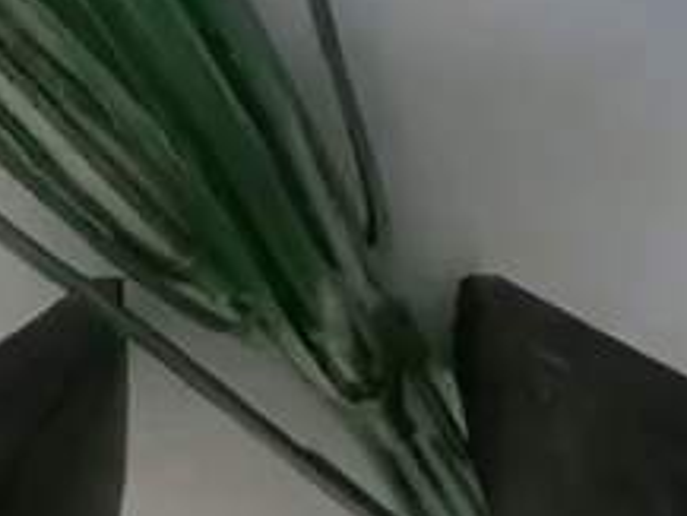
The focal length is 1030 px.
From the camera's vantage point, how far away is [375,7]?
0.355 ft

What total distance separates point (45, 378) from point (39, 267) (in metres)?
0.032

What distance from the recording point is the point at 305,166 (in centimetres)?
10.6

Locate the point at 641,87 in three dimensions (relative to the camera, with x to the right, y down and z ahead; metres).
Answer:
(0.031, -0.018, 0.112)

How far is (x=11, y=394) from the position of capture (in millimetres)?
77

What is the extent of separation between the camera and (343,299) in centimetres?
11.0

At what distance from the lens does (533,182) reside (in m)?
0.114

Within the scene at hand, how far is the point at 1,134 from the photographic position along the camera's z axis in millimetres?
103

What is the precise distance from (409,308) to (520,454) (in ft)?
0.077

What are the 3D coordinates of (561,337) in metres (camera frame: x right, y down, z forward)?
(0.018, 0.007, 0.093)

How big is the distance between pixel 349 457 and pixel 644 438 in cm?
4.7

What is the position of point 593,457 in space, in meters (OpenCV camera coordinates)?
(0.018, 0.015, 0.082)

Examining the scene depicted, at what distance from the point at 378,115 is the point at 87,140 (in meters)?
0.031

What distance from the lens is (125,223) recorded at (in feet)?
0.353

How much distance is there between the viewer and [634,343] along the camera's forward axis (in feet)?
0.391

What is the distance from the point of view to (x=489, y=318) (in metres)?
0.102
